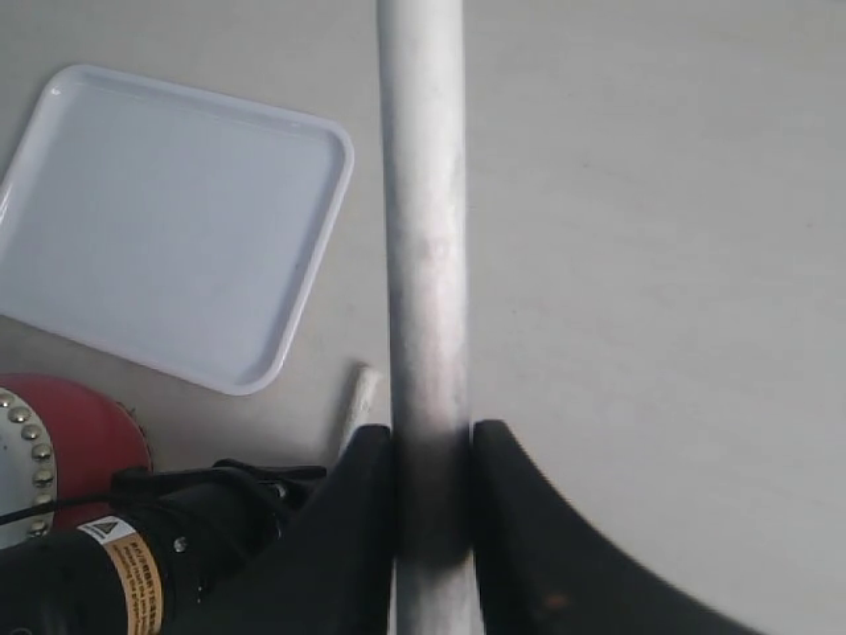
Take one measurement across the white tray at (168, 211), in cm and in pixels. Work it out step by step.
Actual size ≈ 20.0 cm
Edge pixels: (115, 353), (206, 91)
Apparent size = sqrt((206 - 115)^2 + (353 - 91)^2) = 277 px
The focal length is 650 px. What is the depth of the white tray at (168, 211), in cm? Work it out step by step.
Depth = focal length * actual size / apparent size = 650 * 20.0 / 277 = 46.9 cm
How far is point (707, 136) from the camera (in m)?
0.407
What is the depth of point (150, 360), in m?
0.446
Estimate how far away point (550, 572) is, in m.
0.071
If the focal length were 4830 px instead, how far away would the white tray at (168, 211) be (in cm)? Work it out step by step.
Depth = focal length * actual size / apparent size = 4830 * 20.0 / 277 = 348.7 cm
